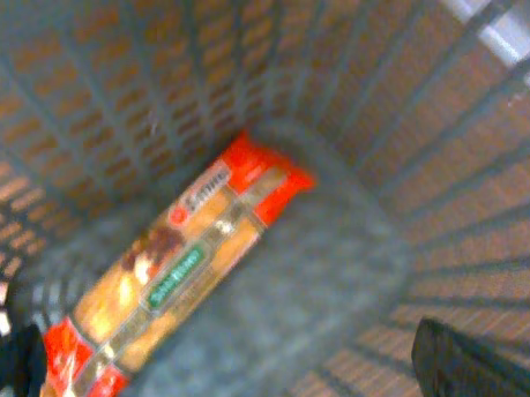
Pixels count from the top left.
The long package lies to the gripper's left.
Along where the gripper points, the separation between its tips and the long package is 20.8 centimetres.
